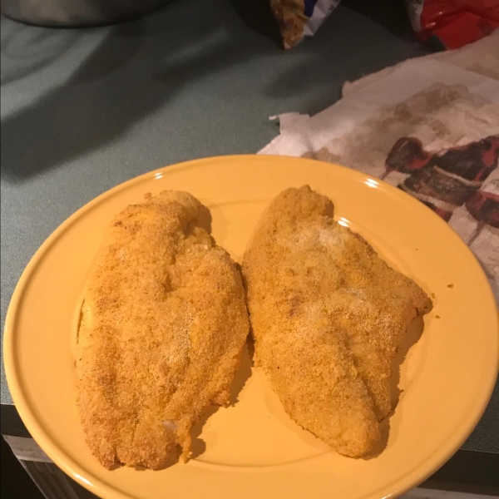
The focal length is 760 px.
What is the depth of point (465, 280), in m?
0.439
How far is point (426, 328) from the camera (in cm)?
42.7
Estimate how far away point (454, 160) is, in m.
0.512
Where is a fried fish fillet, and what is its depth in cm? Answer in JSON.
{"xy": [155, 333], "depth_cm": 41.2}
